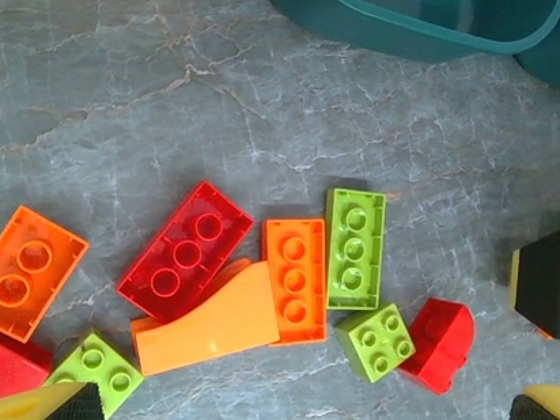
Q: the camera and the surface at (476, 356) more than 60 centimetres apart? Reply YES or NO.
A: NO.
Q: Which object has the greater depth, the surface at (113, 243) or the surface at (72, 416)?
A: The surface at (113, 243).
Q: Depth check: which is nearer the camera, the surface at (59, 343) or the surface at (269, 132)?
A: The surface at (59, 343).
Q: Checking: how far is the surface at (339, 137) from my camera right now in centimetres?
A: 29.9 centimetres.
Q: distance from camera to the surface at (280, 131) in centimetres?
A: 28.7 centimetres.
Q: How far is the surface at (113, 243) away from the surface at (59, 343) in centimetres?
A: 5.1 centimetres.
